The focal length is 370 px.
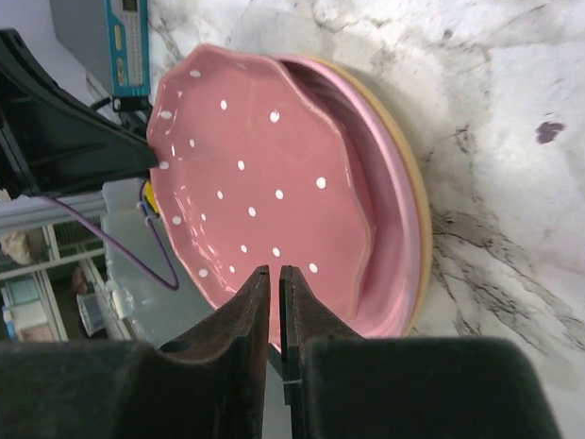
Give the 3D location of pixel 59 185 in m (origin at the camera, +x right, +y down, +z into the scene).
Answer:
(-0.162, -0.024, 0.256)

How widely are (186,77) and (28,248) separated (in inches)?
96.32

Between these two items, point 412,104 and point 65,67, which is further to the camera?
point 65,67

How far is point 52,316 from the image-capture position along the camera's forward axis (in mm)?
2286

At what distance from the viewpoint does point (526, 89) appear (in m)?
0.145

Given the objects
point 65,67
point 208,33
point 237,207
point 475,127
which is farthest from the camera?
point 65,67

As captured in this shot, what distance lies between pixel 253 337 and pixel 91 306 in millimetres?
820

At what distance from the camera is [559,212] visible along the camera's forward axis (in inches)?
5.76

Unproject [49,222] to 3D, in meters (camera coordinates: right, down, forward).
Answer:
(-0.487, 0.006, 0.734)

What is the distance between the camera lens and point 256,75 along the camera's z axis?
0.667 feet

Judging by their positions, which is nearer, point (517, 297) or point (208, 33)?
point (517, 297)

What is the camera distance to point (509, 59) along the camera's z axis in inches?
5.83

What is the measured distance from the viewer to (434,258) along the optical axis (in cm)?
19.7

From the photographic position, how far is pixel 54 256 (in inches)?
92.96

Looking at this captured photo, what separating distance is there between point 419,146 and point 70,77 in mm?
690

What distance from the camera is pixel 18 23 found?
0.572 m

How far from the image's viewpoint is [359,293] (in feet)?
0.684

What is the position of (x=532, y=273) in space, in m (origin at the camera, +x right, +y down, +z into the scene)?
(0.105, 0.023, 0.159)

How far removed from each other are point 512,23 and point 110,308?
895mm

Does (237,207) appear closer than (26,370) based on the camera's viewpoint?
No

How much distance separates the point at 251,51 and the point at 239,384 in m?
0.254

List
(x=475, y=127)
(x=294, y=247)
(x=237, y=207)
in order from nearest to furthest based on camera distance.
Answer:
1. (x=475, y=127)
2. (x=294, y=247)
3. (x=237, y=207)

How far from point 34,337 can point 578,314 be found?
2.713 metres
